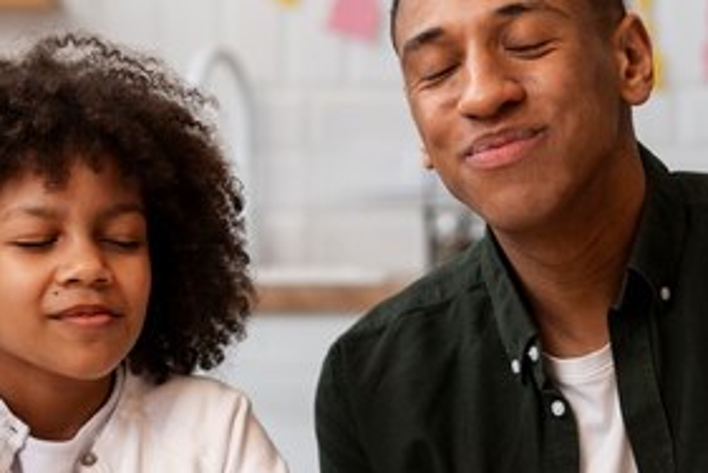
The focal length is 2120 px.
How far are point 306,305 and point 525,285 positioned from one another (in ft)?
4.78

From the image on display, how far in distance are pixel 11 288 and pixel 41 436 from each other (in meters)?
0.14

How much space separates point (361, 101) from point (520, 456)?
2.20 meters

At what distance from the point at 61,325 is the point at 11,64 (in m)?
0.36

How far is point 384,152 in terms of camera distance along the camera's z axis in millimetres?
4138

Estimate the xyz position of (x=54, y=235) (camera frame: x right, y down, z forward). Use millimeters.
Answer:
(-272, -1, 1920)

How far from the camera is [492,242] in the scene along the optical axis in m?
2.07

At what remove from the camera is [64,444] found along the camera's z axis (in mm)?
1880

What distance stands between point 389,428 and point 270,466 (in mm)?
195

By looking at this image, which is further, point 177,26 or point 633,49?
point 177,26

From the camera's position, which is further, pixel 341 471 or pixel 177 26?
pixel 177 26

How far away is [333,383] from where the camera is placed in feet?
6.87

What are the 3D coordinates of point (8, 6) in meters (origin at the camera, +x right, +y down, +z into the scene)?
(-0.66, -0.44, 4.06)

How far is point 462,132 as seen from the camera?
74.1 inches

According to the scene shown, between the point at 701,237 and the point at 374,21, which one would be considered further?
the point at 374,21

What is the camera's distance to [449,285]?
2.14 meters

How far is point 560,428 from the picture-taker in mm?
1976

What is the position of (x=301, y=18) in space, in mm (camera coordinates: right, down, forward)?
(-103, -425, 4122)

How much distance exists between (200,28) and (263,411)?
37.7 inches

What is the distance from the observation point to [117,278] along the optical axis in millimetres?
1886

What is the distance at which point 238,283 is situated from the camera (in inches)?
85.9
